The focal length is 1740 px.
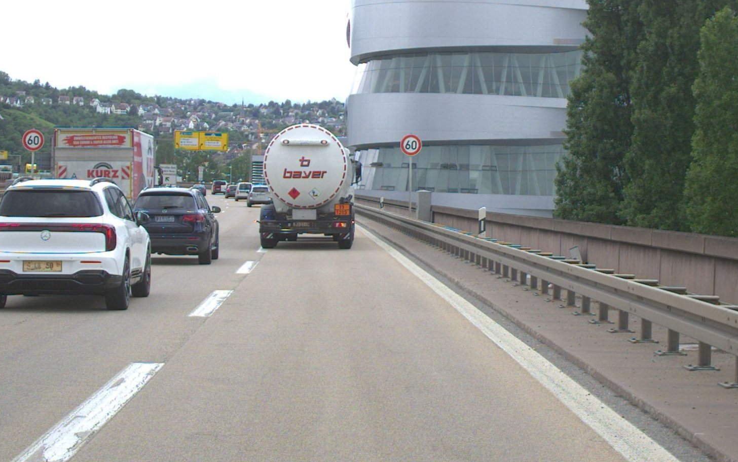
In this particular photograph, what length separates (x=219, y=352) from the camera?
16703 millimetres

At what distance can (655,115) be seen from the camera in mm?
71952

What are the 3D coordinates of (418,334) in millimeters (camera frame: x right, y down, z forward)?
(552, 1132, 19215)

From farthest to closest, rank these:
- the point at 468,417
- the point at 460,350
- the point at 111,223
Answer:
the point at 111,223 → the point at 460,350 → the point at 468,417

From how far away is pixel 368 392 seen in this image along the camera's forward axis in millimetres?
13390

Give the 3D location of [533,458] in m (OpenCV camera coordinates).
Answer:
(0.97, 1.32, 10.22)

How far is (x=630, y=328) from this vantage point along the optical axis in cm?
1924

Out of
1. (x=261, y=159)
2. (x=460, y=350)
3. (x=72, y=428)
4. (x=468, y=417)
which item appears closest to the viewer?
(x=72, y=428)

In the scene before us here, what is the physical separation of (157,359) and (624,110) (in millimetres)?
65112

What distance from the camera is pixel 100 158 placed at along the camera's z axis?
5470cm

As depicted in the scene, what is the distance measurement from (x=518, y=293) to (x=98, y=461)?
1666 cm

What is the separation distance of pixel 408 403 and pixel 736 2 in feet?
195

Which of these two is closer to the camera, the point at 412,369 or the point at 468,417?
the point at 468,417

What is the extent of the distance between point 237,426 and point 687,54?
60.6m

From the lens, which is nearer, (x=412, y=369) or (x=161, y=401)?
(x=161, y=401)

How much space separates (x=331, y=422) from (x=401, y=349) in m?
5.55

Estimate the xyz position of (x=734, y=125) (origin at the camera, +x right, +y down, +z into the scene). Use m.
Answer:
(12.76, -3.68, 60.93)

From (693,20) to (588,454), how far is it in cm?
6295

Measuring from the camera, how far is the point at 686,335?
15.9m

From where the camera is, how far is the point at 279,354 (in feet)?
54.8

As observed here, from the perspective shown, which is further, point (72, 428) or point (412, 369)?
point (412, 369)

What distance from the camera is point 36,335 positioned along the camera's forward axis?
18505mm

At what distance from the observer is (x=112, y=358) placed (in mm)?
15796
